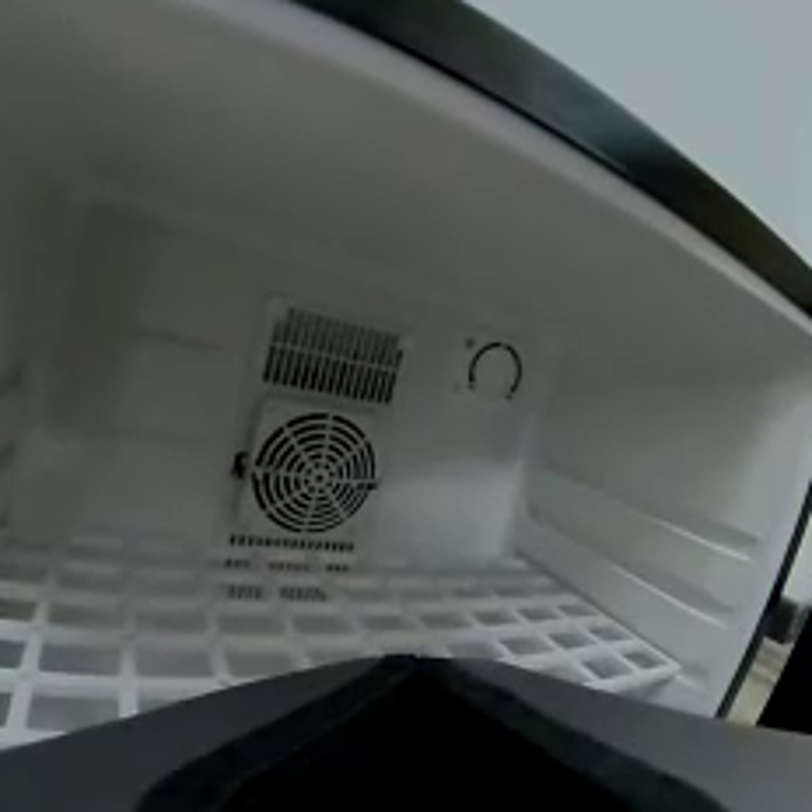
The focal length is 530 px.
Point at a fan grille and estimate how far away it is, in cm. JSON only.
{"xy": [316, 474], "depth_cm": 33.3}
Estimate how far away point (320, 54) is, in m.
0.101
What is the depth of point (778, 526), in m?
0.240
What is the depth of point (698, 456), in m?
0.285
